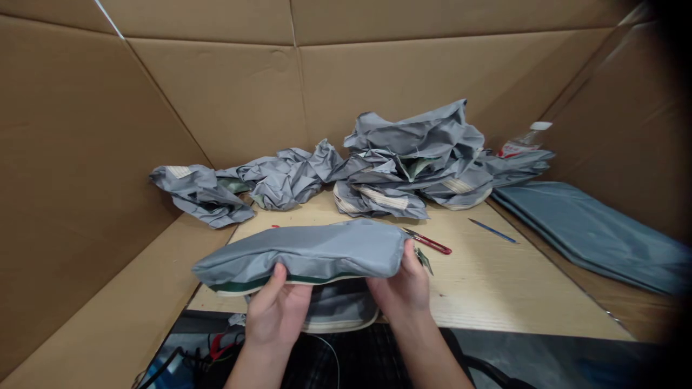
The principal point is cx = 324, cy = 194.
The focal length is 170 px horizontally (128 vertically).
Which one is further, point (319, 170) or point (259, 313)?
point (319, 170)

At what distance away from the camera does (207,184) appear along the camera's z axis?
376 mm

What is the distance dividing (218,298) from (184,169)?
34.2 cm

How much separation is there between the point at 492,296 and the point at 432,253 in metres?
0.11

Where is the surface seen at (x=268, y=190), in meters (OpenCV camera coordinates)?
(-0.140, -0.014, 0.425)

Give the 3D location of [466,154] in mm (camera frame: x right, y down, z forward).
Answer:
(294, -112, 355)

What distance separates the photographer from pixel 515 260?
345mm

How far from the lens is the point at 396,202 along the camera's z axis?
0.39m

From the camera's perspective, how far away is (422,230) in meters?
0.41

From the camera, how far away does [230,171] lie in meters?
0.49

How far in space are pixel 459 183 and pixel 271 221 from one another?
0.48 m

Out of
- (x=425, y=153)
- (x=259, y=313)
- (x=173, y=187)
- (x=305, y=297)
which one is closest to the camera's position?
(x=259, y=313)

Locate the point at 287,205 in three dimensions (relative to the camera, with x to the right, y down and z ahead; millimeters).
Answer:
(-98, 38, 447)

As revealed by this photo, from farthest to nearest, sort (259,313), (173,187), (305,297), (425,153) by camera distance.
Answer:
1. (173,187)
2. (425,153)
3. (305,297)
4. (259,313)

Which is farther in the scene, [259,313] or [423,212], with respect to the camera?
[423,212]

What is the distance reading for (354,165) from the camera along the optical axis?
1.273 ft

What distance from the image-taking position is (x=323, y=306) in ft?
0.81

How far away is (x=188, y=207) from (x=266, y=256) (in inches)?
13.41

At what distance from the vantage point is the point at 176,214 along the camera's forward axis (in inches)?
18.09

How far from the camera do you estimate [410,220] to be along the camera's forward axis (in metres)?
0.44

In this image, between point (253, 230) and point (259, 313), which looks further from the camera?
point (253, 230)

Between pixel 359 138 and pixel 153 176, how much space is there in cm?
49.5

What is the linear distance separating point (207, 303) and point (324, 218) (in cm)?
30.1
